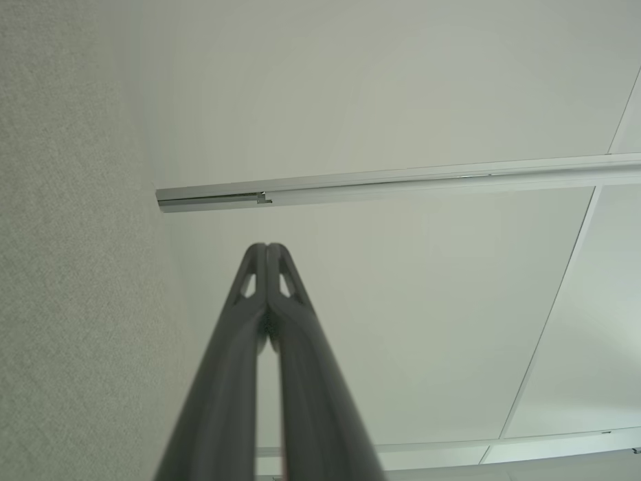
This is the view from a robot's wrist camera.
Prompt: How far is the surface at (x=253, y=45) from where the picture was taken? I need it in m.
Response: 0.614 meters or so.

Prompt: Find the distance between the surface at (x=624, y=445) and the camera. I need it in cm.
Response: It's 151.2 centimeters away.

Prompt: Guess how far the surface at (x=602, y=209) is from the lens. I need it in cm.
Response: 89.0 centimeters.

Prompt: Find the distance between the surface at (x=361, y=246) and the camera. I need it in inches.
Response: 34.6 inches from the camera.

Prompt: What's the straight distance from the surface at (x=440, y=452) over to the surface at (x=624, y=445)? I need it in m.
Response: About 0.796 meters, straight-line.

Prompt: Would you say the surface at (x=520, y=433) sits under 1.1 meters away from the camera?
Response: nope

